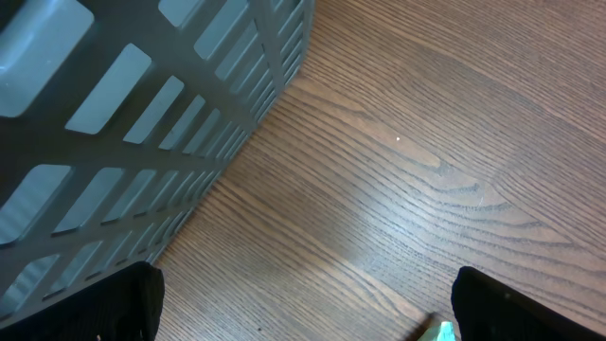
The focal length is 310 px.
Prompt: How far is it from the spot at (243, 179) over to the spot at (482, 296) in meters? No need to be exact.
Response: approx. 0.23 m

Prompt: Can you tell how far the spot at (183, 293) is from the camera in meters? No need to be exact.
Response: approx. 0.29 m

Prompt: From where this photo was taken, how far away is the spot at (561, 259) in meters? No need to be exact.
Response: approx. 0.27 m

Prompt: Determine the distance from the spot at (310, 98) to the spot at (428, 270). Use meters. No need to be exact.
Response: approx. 0.19 m

